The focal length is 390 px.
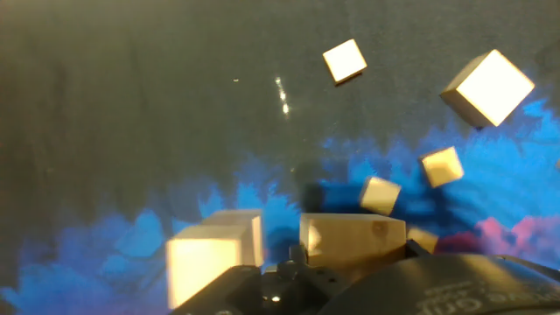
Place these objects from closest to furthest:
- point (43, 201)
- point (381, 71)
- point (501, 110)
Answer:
1. point (501, 110)
2. point (381, 71)
3. point (43, 201)

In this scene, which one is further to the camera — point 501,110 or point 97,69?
point 97,69

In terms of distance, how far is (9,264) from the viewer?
1.450 feet

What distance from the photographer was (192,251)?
0.912 feet

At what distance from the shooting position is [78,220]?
0.435m

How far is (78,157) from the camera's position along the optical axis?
0.430 metres

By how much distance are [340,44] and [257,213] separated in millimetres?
194

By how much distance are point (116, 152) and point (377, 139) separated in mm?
279

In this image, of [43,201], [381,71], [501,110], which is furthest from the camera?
[43,201]

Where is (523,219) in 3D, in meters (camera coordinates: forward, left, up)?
(0.413, -0.248, -0.062)

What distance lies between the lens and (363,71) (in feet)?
1.343

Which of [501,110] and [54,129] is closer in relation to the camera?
[501,110]

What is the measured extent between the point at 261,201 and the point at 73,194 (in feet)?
0.672

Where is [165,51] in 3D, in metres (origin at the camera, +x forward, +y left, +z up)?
(0.418, 0.126, 0.114)

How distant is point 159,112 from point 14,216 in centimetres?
20.1

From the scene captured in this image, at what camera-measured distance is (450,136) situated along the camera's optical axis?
1.346 feet

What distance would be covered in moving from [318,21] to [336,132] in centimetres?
11.5

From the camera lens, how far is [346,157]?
0.417 m

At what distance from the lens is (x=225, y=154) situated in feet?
1.386

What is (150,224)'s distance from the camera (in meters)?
0.432

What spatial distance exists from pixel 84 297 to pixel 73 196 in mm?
114

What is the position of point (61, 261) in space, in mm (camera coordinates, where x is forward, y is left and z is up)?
(439, 247, -113)
